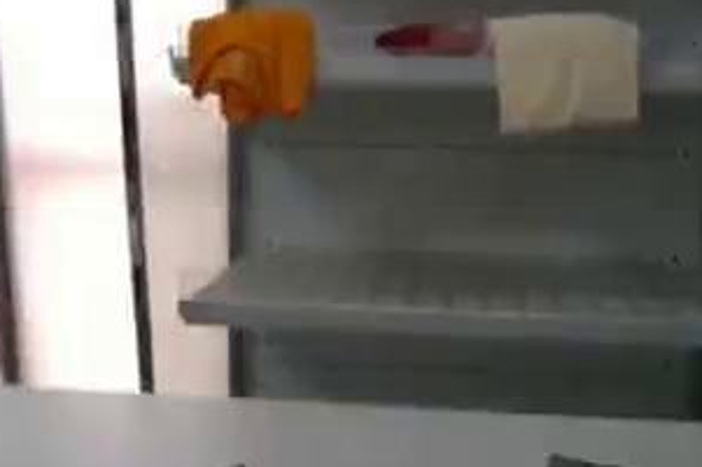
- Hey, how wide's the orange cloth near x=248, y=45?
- 7.0 inches
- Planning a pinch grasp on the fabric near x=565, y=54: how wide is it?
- 7.5 inches
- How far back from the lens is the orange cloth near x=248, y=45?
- 42.9 inches
